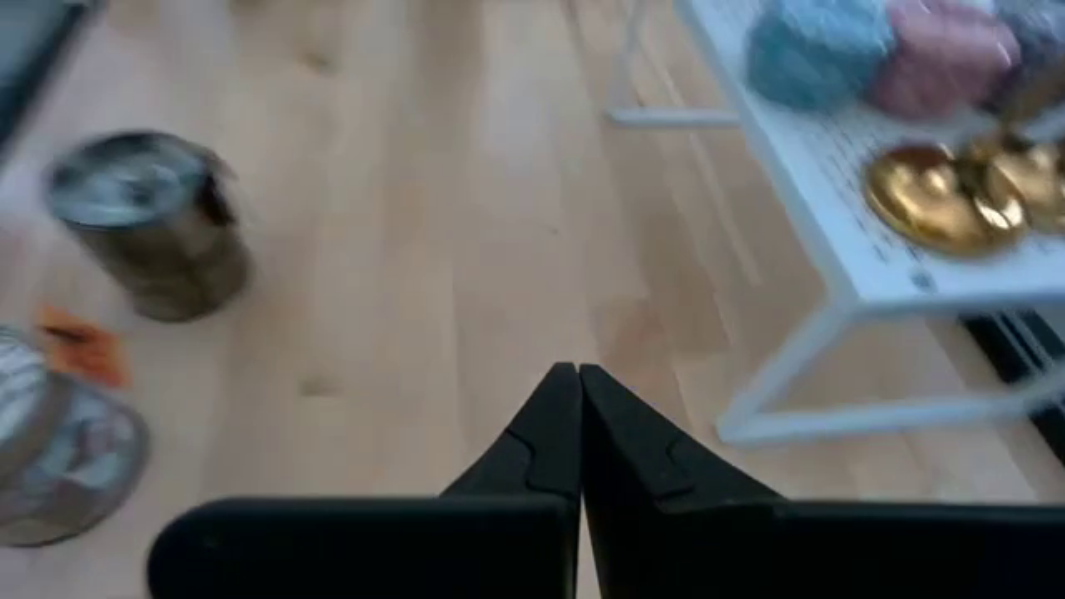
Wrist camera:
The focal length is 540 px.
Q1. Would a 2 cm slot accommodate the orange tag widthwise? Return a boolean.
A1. False

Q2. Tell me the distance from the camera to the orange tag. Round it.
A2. 24 cm.

